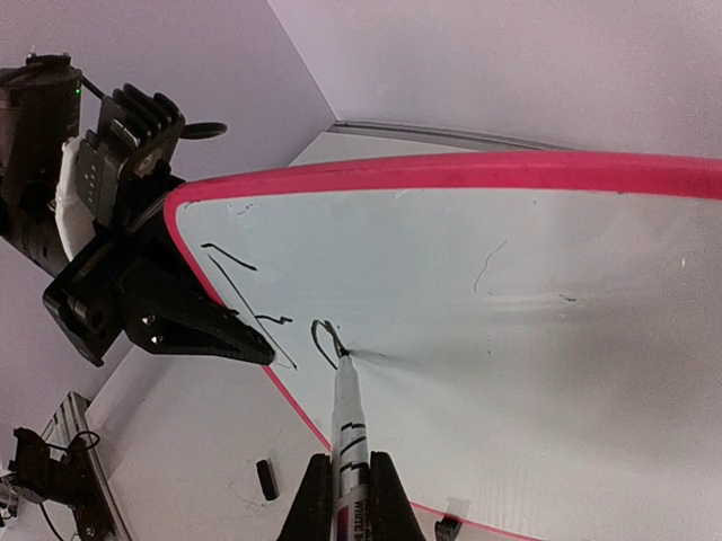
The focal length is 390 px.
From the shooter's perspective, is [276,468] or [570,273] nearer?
[570,273]

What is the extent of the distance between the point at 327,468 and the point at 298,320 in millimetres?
74

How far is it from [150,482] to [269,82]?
0.69 m

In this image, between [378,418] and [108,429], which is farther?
[108,429]

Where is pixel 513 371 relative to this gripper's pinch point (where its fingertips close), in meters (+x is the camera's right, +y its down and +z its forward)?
(0.049, -0.020, 0.018)

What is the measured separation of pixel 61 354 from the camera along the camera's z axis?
53.3 centimetres

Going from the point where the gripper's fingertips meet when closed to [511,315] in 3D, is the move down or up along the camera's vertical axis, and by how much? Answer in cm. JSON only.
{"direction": "up", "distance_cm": 4.0}

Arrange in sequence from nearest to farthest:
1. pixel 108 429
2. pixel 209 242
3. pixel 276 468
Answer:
1. pixel 209 242
2. pixel 276 468
3. pixel 108 429

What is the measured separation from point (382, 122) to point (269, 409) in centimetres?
54.9

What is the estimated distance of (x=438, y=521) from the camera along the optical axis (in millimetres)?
265

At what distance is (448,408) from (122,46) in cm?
64.5

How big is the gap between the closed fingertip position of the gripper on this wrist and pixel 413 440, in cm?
9.8

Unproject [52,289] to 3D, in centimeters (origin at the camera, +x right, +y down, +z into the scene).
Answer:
(-13.8, 0.8, 14.4)

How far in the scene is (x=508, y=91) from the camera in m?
0.47

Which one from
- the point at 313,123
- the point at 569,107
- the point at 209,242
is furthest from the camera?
the point at 313,123

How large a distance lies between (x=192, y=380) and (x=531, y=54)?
0.61 meters

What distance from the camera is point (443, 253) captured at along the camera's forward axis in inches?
3.67

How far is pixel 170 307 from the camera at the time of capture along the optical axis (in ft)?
0.54

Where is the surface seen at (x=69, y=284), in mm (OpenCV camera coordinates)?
(-130, 5, 147)

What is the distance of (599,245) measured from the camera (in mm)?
69

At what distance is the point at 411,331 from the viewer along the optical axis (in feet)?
0.40

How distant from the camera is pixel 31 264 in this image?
463 mm

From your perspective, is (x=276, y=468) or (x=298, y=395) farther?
(x=276, y=468)

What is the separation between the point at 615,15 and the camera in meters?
0.28

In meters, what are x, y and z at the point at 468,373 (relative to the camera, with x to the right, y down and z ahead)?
(0.040, 0.034, 0.124)

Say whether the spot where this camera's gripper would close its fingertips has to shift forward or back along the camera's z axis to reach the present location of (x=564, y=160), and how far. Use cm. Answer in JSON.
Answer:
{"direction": "back", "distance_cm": 3.1}
